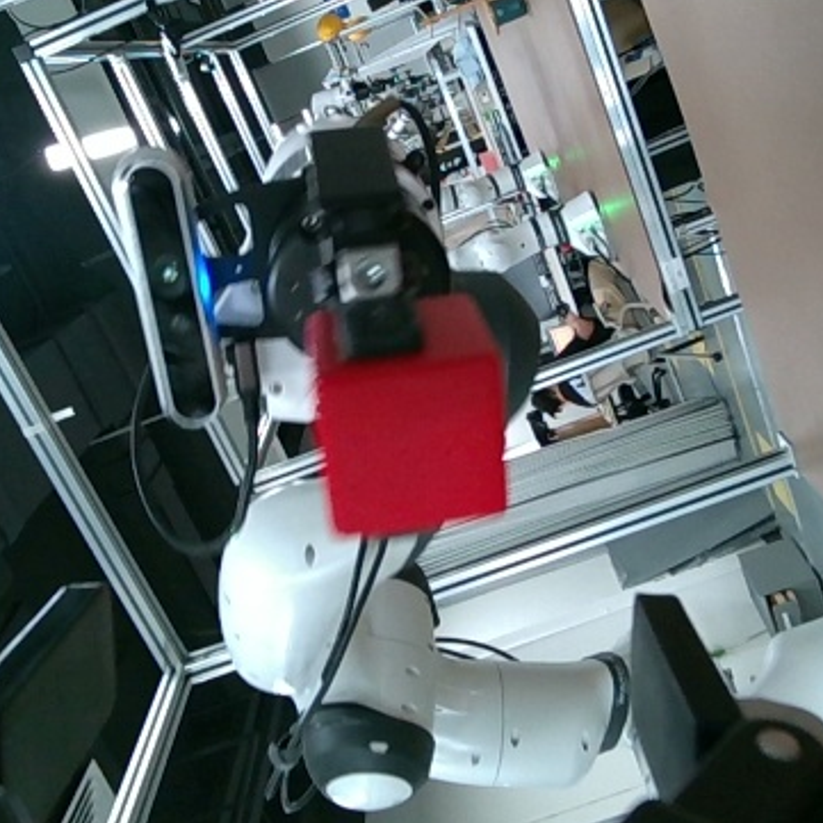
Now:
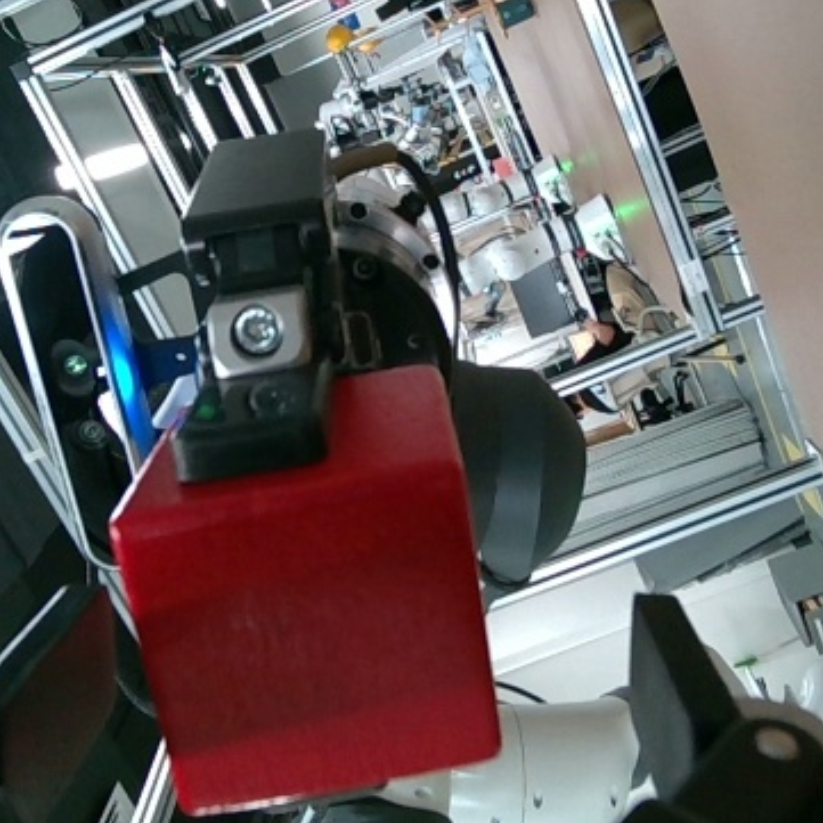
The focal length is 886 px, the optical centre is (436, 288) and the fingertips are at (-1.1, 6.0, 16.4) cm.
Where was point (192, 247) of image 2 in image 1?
[319, 213]
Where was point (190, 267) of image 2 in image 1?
[318, 226]
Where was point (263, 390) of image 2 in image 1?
[379, 309]
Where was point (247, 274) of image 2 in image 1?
[358, 233]
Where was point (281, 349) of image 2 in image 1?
[385, 283]
